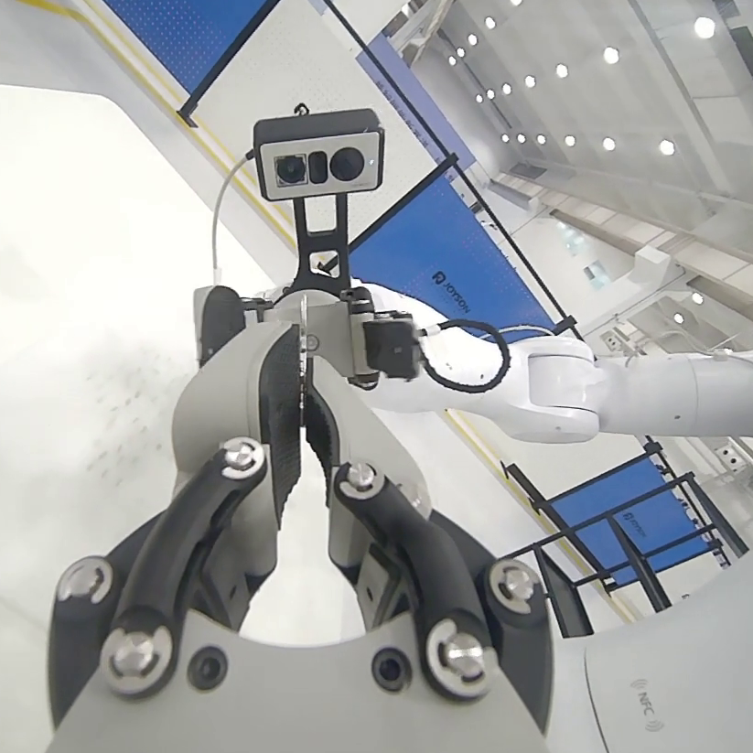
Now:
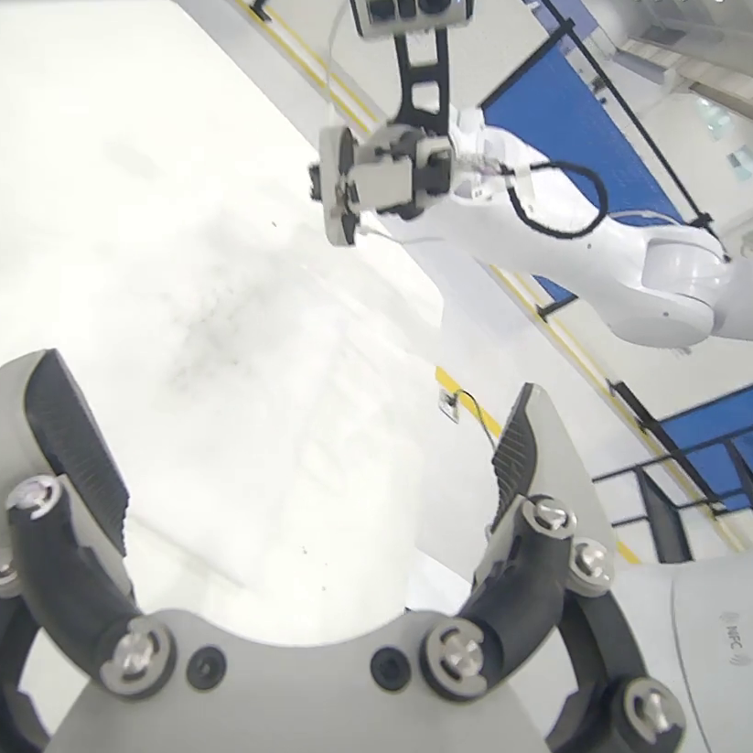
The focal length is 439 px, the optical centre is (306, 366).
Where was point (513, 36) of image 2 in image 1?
[408, 164]
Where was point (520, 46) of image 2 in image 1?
[413, 172]
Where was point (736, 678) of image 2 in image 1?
[653, 743]
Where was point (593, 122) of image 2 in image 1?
[474, 238]
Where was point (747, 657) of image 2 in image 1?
[659, 722]
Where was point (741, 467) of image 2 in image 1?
[625, 542]
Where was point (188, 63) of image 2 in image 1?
[122, 156]
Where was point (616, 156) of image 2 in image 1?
[494, 267]
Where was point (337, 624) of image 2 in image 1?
hidden
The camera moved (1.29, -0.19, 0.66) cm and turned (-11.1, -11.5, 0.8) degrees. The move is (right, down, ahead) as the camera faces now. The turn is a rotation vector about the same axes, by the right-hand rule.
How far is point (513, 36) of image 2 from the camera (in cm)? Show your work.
Same point in image 1: (408, 164)
Lens distortion: too large to triangulate
Estimated depth ≈ 235.0 cm
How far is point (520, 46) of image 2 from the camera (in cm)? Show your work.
Same point in image 1: (413, 172)
Lens distortion: too large to triangulate
Estimated depth ≈ 237.0 cm
